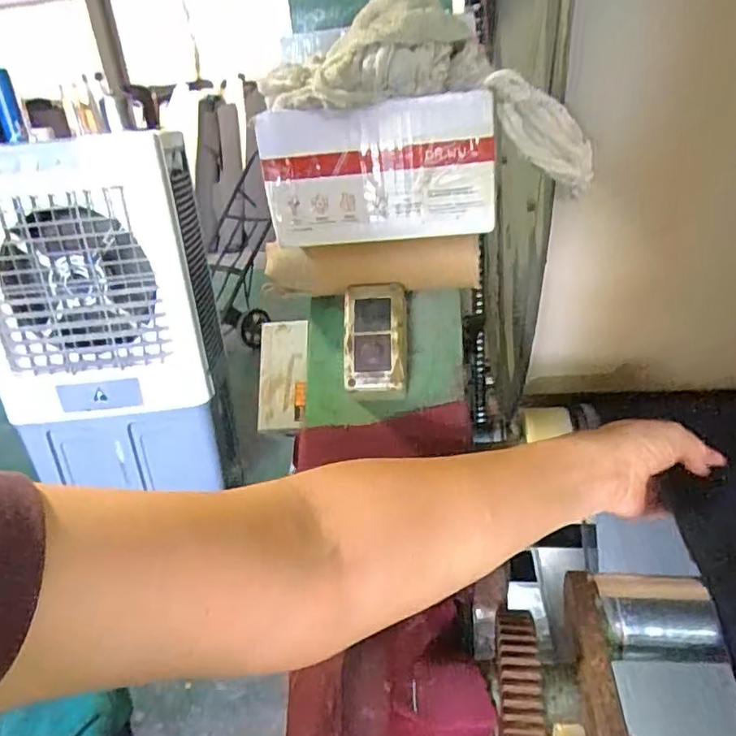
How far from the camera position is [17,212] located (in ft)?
6.345

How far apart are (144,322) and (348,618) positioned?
200.2 cm

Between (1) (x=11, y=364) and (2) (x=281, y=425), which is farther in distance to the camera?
(1) (x=11, y=364)

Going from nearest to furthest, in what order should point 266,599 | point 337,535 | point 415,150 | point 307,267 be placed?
1. point 266,599
2. point 337,535
3. point 415,150
4. point 307,267

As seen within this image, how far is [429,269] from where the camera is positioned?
416 millimetres

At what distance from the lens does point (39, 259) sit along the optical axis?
1996 millimetres

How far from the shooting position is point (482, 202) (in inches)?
14.33

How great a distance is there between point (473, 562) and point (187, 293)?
77.14 inches

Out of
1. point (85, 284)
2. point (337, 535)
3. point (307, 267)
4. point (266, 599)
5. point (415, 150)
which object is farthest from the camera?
point (85, 284)

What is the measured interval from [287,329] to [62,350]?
6.453 ft

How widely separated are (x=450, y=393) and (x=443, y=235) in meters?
0.113

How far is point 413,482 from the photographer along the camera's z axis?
333mm

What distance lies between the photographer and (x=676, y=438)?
43.0cm

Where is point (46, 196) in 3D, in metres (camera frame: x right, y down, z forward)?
(-1.054, -0.564, 1.896)

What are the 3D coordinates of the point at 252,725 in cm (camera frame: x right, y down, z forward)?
(-32.2, 99.4, 161.0)

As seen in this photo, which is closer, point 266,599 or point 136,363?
point 266,599

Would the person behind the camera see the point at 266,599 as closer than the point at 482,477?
Yes

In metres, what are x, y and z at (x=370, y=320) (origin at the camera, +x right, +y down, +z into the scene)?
(0.001, -0.033, 0.403)

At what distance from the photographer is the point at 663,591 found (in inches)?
13.71

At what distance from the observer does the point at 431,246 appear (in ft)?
1.283

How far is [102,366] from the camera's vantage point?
2.151 metres

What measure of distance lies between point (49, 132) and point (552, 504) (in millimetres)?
2392

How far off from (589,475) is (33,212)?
2.067m
